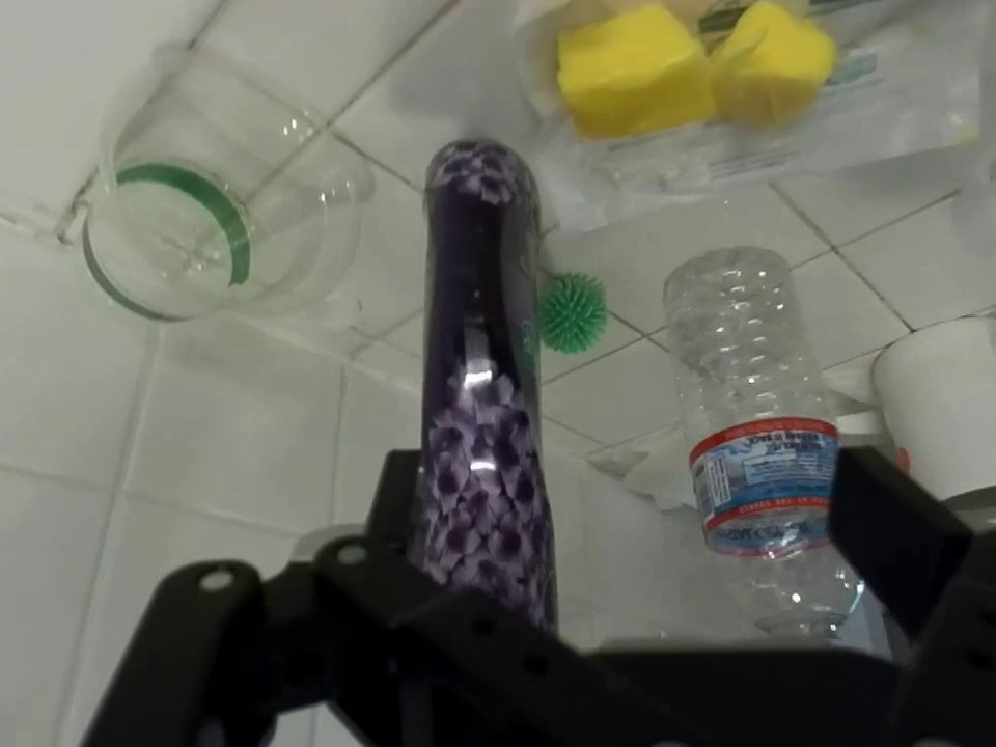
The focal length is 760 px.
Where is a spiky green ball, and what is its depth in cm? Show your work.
Pixel: (573, 313)
Endpoints: (566, 274), (578, 352)
Size in pixels = sqrt((578 - 566)**2 + (352 - 274)**2) = 79 px
Physical size ~ 3.9 cm
Distance = focal length * physical size / size in pixels = 760 * 3.9 / 79 = 37.5 cm
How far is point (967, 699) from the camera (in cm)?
7.7
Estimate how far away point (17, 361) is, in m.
0.322
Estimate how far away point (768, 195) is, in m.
0.332
